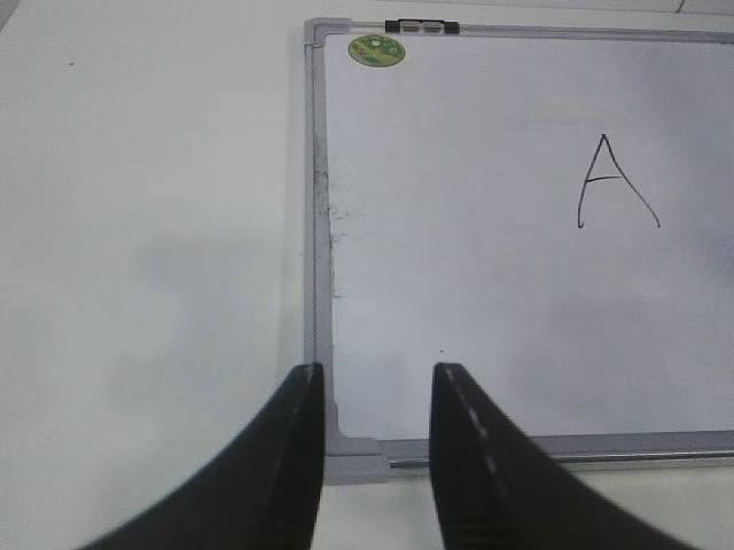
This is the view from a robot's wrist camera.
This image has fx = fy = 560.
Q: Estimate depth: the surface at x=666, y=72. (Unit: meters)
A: 0.532 m.
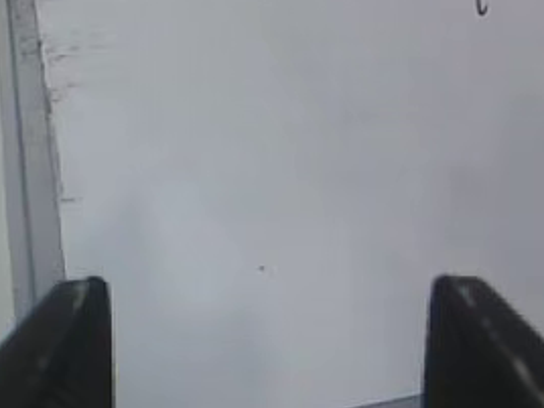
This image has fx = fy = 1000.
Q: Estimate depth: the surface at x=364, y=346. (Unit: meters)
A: 0.335 m.
